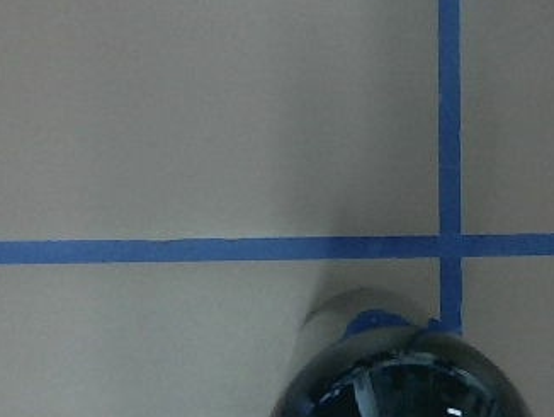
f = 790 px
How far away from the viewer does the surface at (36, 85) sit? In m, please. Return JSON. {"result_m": 0.355}
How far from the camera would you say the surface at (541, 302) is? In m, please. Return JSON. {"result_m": 0.342}
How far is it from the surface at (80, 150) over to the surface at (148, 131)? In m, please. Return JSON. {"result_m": 0.030}
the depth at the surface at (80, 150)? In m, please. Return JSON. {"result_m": 0.354}
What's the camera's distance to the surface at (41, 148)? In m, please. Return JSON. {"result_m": 0.355}
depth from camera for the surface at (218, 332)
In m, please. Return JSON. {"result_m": 0.350}
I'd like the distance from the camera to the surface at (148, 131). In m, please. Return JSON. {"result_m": 0.353}
